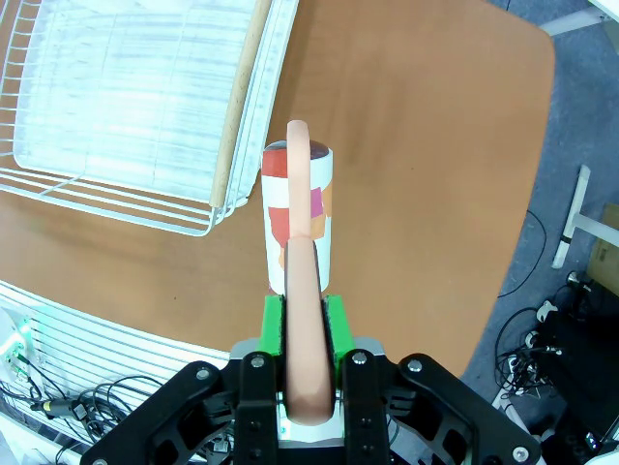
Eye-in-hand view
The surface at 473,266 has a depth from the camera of 46.6cm.
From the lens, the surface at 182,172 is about 43.8cm away.
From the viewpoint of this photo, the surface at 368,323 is 49.2cm away.
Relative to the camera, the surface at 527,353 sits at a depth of 144.9cm.
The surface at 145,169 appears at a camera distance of 43.6cm.
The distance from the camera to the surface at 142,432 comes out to 7.9cm.
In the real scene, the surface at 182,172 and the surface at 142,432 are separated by 40.5cm, point to point.
